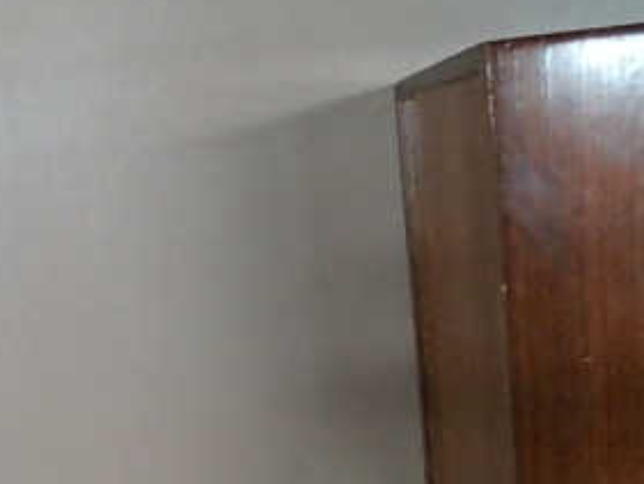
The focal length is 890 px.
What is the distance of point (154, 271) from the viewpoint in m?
0.62

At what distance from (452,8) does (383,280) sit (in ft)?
0.63

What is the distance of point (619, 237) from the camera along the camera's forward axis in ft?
1.44

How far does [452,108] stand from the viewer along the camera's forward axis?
0.49 metres

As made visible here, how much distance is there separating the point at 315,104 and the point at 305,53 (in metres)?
0.04

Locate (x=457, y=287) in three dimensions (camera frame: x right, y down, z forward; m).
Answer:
(0.074, 0.026, 0.515)

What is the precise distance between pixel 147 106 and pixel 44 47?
0.272 feet

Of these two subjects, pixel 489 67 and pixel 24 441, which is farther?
pixel 24 441

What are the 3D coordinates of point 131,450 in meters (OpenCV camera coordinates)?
(-0.139, 0.153, 0.632)

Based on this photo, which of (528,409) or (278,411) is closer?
(528,409)

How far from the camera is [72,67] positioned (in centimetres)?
60.6

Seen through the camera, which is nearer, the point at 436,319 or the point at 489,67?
the point at 489,67

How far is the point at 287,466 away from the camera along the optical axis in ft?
2.12

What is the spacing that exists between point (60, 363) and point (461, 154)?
0.32 m

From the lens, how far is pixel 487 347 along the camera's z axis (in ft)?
1.54

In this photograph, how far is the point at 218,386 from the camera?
63.5 cm

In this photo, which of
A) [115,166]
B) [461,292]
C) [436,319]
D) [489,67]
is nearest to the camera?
[489,67]

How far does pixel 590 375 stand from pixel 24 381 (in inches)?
15.19

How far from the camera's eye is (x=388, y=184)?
638 mm

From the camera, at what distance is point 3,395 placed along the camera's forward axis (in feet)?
2.03

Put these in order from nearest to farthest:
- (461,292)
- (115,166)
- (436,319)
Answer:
1. (461,292)
2. (436,319)
3. (115,166)

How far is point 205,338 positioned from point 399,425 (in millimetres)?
154

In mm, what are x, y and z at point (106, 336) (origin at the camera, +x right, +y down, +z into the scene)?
(-155, 67, 623)
